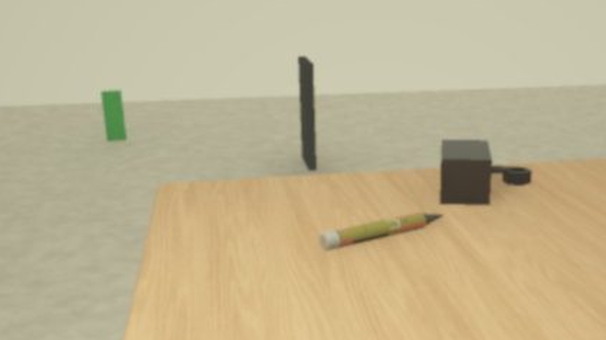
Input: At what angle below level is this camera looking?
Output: 15 deg.
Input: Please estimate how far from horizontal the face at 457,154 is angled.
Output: 2 deg.
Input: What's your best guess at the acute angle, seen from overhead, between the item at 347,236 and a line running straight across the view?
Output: 29 deg.
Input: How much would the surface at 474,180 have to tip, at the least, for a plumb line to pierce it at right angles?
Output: 90 deg.
